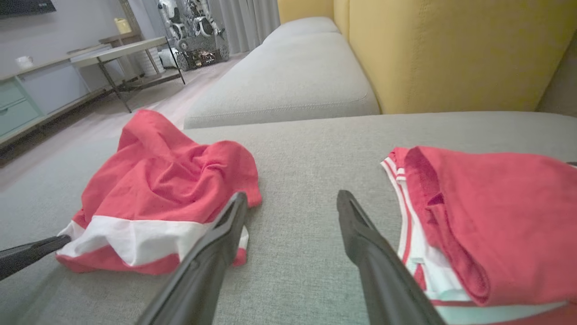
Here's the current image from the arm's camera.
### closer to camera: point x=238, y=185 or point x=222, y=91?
Of point x=238, y=185 and point x=222, y=91, the one in front from the camera's view is point x=238, y=185.

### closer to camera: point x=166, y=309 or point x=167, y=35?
Of point x=166, y=309 and point x=167, y=35, the one in front from the camera's view is point x=166, y=309.

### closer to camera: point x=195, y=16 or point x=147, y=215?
Of point x=195, y=16 and point x=147, y=215, the one in front from the camera's view is point x=147, y=215.

